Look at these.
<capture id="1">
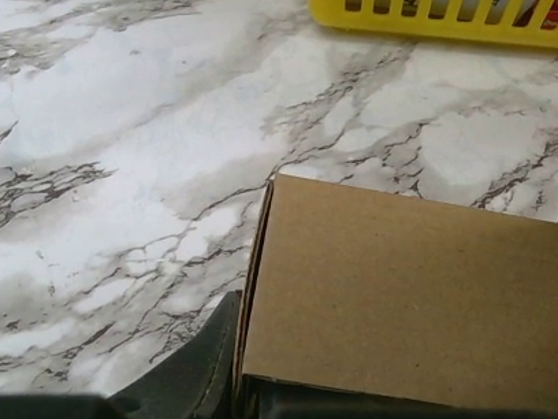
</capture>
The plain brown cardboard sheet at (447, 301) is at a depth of 9.0 centimetres.
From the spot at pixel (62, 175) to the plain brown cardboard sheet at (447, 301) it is 19.6 centimetres.
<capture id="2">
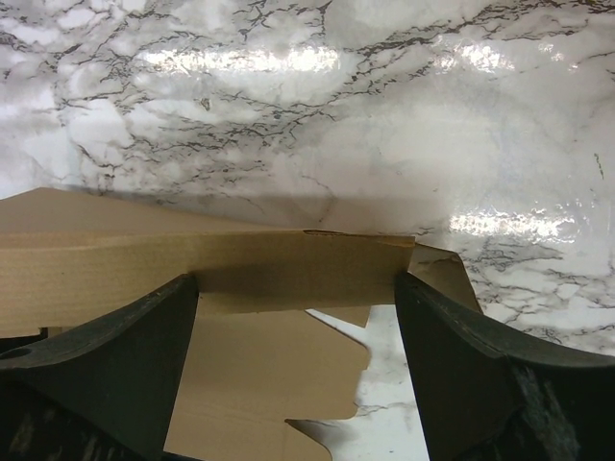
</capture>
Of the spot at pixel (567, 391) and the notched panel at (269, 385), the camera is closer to the spot at pixel (567, 391).
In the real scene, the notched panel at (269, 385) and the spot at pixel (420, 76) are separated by 21.8 centimetres, point to point.
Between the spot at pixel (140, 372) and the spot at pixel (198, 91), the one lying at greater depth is the spot at pixel (198, 91).
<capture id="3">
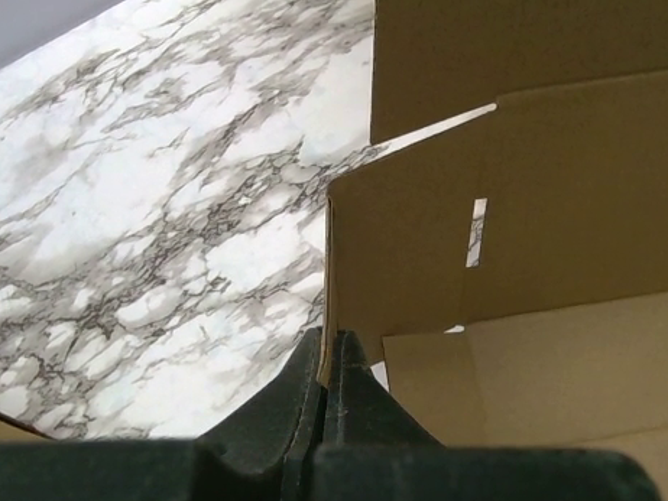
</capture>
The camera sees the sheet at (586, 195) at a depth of 18.5 centimetres.
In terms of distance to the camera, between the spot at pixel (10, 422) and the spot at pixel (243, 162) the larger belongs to the spot at pixel (243, 162).
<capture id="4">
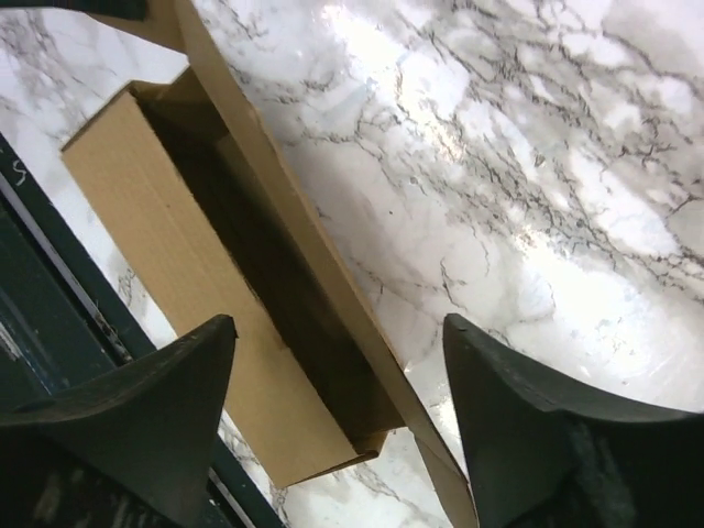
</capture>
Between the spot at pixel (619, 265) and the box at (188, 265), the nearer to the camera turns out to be the box at (188, 265).
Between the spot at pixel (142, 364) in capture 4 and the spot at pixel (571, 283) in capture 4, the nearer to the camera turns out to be the spot at pixel (142, 364) in capture 4.
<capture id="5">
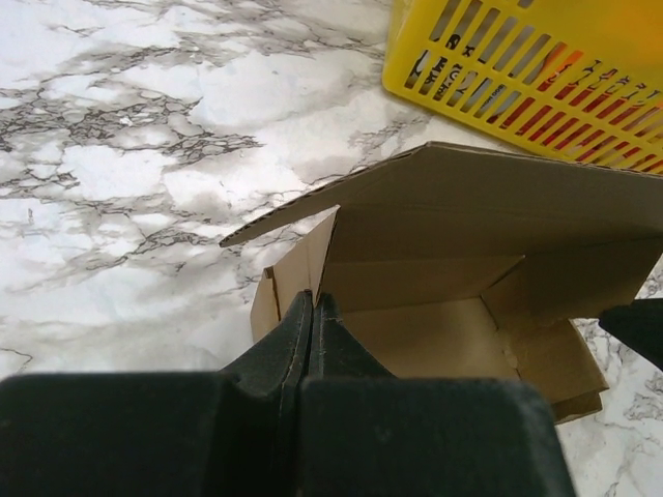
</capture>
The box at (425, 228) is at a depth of 16.2 centimetres.
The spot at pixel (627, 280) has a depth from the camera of 20.3 centimetres.
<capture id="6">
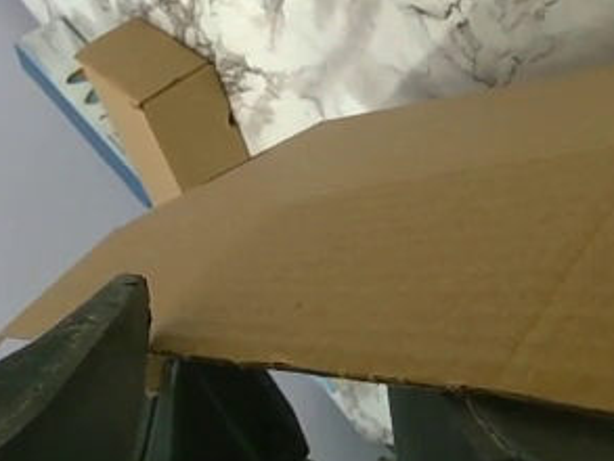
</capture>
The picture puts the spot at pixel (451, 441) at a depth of 8.6 centimetres.
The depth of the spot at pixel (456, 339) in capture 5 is 28.1 centimetres.
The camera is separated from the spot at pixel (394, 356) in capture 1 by 8.2 centimetres.
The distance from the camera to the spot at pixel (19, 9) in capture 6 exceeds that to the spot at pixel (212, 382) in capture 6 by 50.7 centimetres.
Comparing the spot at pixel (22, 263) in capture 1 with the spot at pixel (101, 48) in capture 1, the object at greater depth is the spot at pixel (101, 48) in capture 1.
